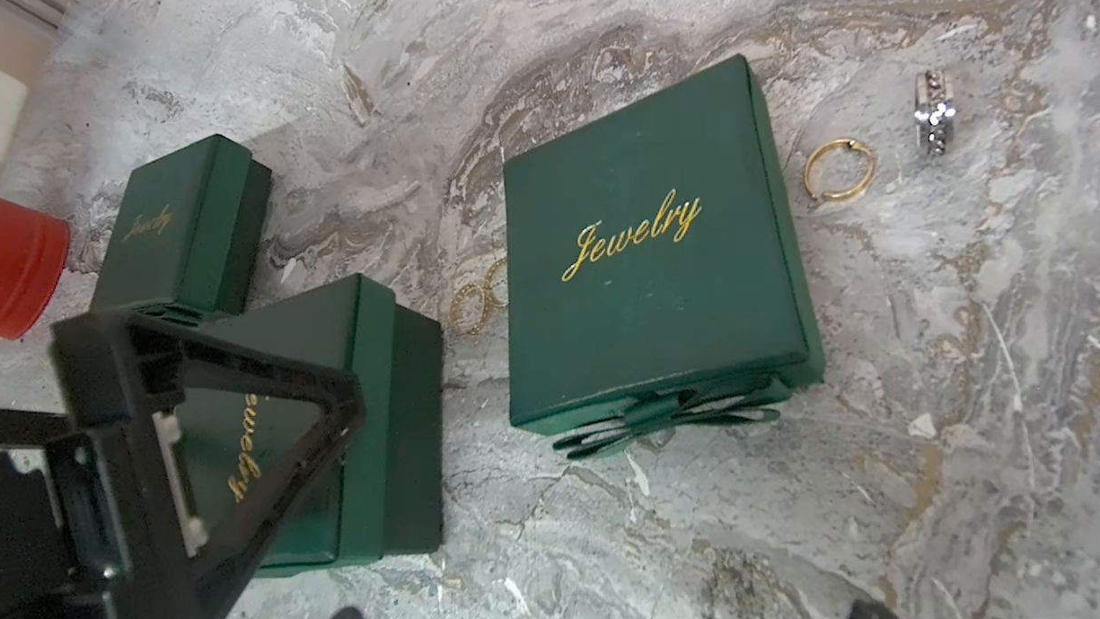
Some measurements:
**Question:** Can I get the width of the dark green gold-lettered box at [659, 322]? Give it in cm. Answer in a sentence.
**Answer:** The breadth of the dark green gold-lettered box at [659, 322] is about 8.6 centimeters.

